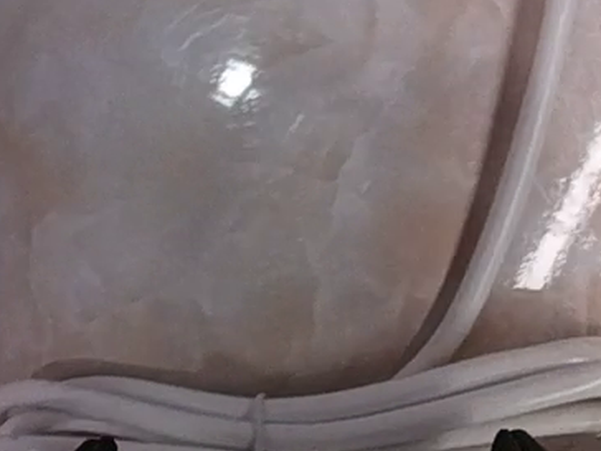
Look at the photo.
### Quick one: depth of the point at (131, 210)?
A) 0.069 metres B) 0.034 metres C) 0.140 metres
C) 0.140 metres

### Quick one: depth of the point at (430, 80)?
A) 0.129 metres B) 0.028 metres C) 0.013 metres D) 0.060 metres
A) 0.129 metres

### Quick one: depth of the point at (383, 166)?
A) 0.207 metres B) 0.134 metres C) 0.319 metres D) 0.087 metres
B) 0.134 metres

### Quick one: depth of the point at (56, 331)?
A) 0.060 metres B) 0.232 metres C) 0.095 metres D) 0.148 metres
D) 0.148 metres

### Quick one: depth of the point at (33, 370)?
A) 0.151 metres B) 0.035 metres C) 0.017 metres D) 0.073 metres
A) 0.151 metres

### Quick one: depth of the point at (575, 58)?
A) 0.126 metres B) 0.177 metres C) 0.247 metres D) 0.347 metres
A) 0.126 metres

